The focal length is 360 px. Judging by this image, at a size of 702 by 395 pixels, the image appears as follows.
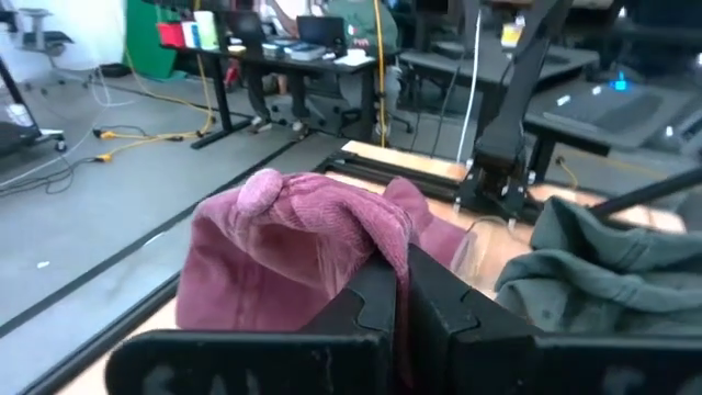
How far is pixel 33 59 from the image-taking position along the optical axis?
3.77 meters

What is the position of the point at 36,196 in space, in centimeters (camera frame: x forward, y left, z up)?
(222.9, 201.9, 2.4)

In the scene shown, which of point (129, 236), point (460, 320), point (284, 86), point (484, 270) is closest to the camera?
point (460, 320)

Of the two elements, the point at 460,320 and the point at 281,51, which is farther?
the point at 281,51

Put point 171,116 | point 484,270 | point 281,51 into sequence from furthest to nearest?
point 171,116 → point 281,51 → point 484,270

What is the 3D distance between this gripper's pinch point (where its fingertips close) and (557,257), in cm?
30.4

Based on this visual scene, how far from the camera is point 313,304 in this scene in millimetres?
138

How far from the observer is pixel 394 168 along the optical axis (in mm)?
828

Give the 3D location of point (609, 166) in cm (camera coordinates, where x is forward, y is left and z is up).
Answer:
(263.3, -191.3, 25.9)

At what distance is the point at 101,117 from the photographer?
130.23 inches

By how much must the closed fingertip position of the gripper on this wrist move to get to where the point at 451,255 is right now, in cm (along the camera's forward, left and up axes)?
(44.7, -14.2, -6.6)

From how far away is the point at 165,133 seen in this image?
3.07 metres

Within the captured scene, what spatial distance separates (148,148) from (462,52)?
2606mm

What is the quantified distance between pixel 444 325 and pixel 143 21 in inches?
201.52

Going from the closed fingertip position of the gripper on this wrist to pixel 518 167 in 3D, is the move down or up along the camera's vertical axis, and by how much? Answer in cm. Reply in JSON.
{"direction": "up", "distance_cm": 7.9}

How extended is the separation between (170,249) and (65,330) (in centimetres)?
54.6

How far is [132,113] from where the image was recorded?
3441mm

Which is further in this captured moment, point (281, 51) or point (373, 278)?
point (281, 51)

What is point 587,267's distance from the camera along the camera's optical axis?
0.33 meters

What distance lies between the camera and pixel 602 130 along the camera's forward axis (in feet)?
2.83

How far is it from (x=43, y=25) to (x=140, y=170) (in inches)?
104.34

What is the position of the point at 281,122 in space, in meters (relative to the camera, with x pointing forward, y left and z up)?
(3.262, 0.670, 0.721)

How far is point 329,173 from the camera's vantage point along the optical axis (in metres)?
0.83

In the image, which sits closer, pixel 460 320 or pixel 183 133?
pixel 460 320

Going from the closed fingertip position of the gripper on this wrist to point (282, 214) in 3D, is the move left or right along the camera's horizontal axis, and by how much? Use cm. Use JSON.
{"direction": "left", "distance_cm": 3.1}

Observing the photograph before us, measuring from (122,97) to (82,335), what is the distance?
326.8 cm

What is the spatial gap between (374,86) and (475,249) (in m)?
1.83
